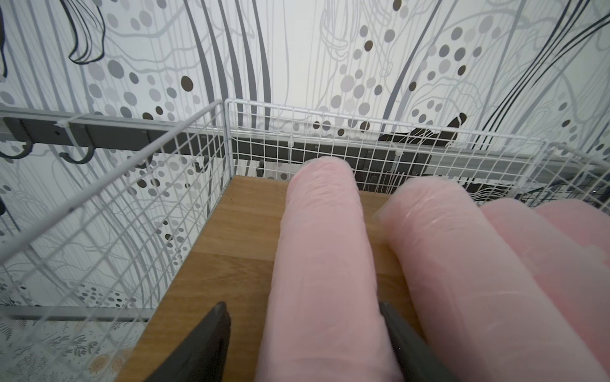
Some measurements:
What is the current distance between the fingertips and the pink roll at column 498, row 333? 7.2 cm
